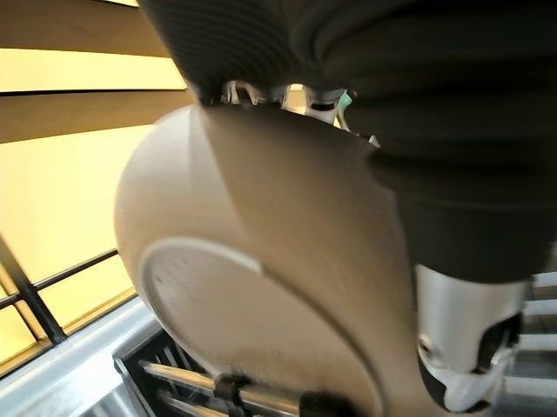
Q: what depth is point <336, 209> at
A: 8.2 centimetres
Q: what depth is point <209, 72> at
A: 8.2 centimetres
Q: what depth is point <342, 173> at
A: 8.1 centimetres
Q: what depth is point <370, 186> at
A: 8.0 centimetres
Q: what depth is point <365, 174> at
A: 8.0 centimetres
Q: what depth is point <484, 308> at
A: 6.1 centimetres
